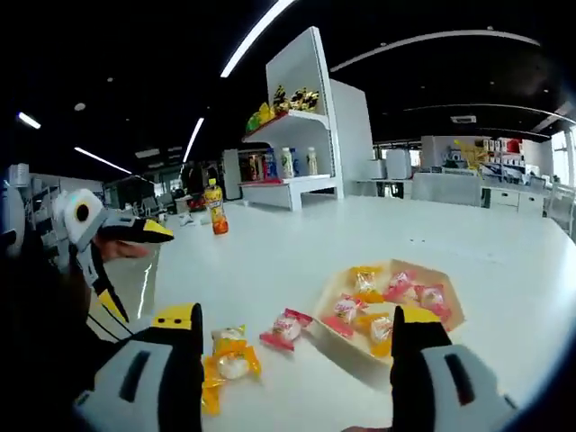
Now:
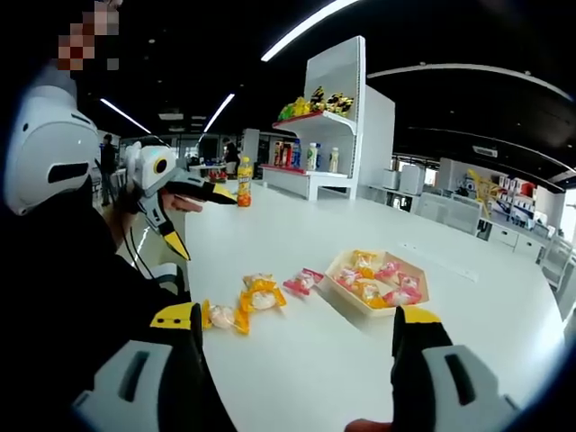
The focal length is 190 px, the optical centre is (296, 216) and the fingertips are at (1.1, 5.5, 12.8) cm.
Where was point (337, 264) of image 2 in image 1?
[329, 294]
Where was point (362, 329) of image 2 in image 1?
[373, 385]
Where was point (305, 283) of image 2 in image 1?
[287, 333]
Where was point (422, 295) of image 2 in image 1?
[452, 311]
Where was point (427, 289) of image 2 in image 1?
[459, 302]
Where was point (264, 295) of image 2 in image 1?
[232, 360]
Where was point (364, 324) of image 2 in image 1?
[374, 378]
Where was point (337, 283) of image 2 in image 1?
[329, 328]
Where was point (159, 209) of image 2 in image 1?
[93, 263]
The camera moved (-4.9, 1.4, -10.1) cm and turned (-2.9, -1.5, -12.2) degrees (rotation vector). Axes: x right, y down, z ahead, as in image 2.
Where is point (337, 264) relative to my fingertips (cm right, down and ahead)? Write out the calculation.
Same point in image 1: (329, 294)
Lens distortion: too large to triangulate
Depth by eye: about 36.1 cm
Right of the camera: about 8.1 cm
Down from the camera: about 9.3 cm
From the fingertips = (right, down, depth) - fingertips = (8.1, 9.3, 36.1) - (1.1, 5.5, 12.8) = (7.0, 3.8, 23.3) cm
Would the fingertips close on that exact spot? no
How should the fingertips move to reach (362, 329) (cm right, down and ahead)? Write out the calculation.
Same point in image 1: (373, 385)
Lens distortion: too large to triangulate
Depth by eye: about 22.7 cm
Right of the camera: about 9.5 cm
Down from the camera: about 16.3 cm
From the fingertips = (right, down, depth) - fingertips = (9.5, 16.3, 22.7) - (1.1, 5.5, 12.8) = (8.4, 10.8, 9.9) cm
Would the fingertips close on that exact spot? no
